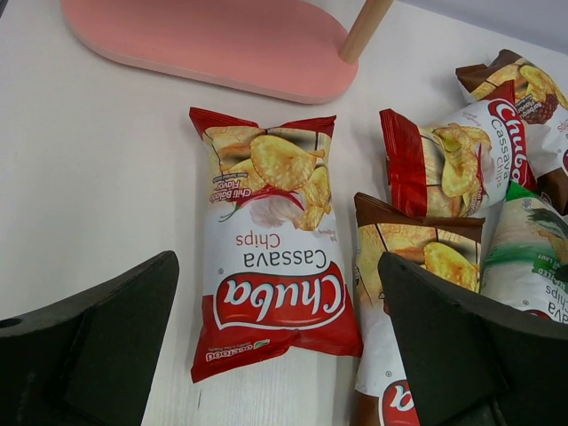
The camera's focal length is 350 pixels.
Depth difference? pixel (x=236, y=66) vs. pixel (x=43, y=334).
0.382 m

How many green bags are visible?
One.

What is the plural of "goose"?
The plural of "goose" is "geese".

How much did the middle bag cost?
Can't tell from the photo.

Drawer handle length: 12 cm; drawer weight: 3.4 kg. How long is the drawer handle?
12 cm.

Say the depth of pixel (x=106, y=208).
0.369 m

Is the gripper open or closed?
The gripper is open.

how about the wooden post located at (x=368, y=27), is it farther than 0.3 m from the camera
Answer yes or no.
Yes

